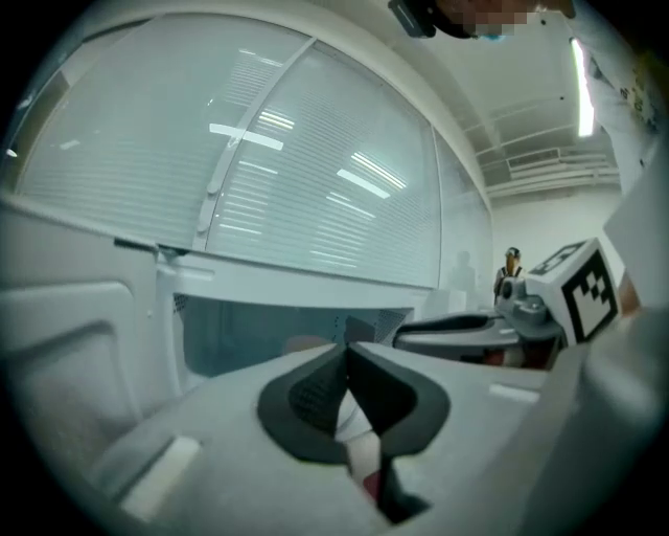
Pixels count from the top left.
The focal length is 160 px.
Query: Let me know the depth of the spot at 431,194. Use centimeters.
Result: About 103.0 cm
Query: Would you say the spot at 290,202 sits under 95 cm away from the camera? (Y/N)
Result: Y
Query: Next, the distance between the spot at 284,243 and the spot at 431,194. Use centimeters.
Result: About 113.2 cm
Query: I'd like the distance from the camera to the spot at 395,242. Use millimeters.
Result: About 807 mm
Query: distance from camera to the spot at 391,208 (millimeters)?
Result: About 791 mm
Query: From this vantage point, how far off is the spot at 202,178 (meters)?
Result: About 0.361 m
